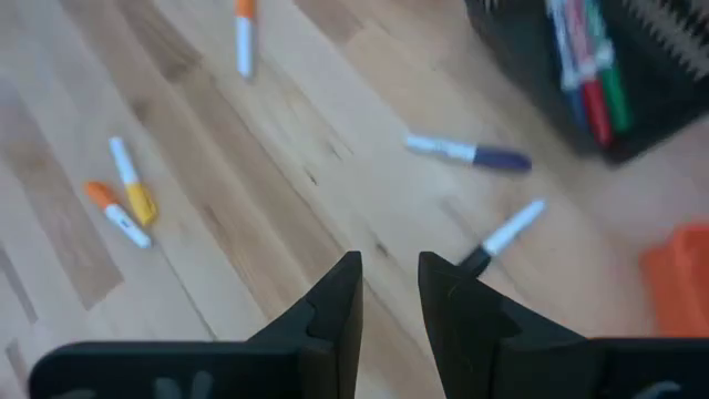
L/R of the orange basket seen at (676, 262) w.r.t. gripper ... right
TCP lateral offset to the yellow-capped marker seen at (144, 206) ... left: 19 cm
forward distance from fingertips along the approach axis to the orange basket ... 6 cm
